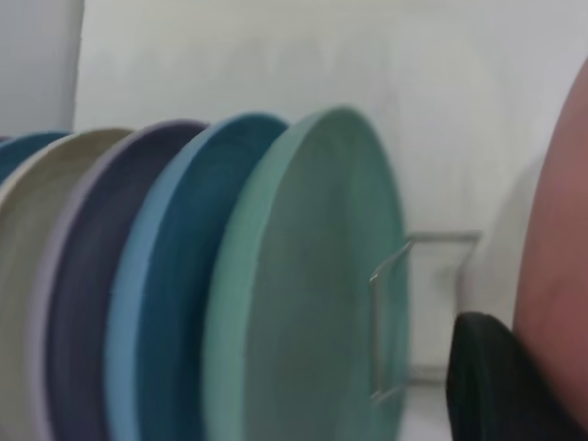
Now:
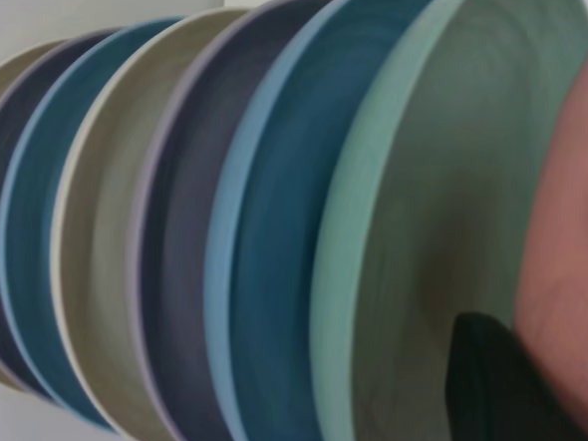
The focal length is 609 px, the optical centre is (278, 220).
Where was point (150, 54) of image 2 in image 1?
[36, 167]
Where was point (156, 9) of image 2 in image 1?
[10, 118]
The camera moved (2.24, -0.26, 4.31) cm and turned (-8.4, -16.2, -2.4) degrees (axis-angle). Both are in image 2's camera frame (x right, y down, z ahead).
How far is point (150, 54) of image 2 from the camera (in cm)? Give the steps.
Match in image 1: (36, 167)
Lens distortion: small
With the camera's turn undone = (36, 167) rotated by (8.4, 16.2, 2.4) degrees = (221, 75)
Disparity in x = 221 - 150 = 71 px
Pixels from centre = 221 - 278 = -57 px
Depth = (focal length * move right - pixels from centre * move ahead) / disparity = (609 * 2.24 - (-57) * 4.31) / 71 = (1364.16 - (-245.67)) / 71 = 1609.83 / 71 = 22.7 cm
